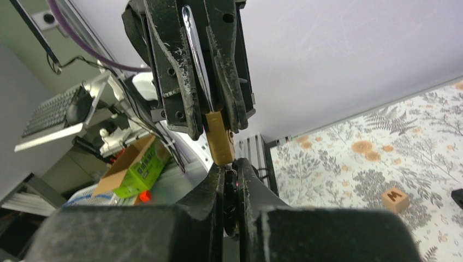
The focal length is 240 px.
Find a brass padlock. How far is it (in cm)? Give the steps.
Position in the image: (220, 143)
Edge pixels: (213, 112), (225, 164)
Size in pixels = sqrt((225 - 213)**2 + (164 - 112)**2) = 53 px
Physical size ~ 2.7 cm
Depth = focal length * physical size / size in pixels = 240 * 2.7 / 53 = 12.2 cm
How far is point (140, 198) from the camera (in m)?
0.796
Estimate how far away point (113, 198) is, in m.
0.937
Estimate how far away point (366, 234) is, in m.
0.031
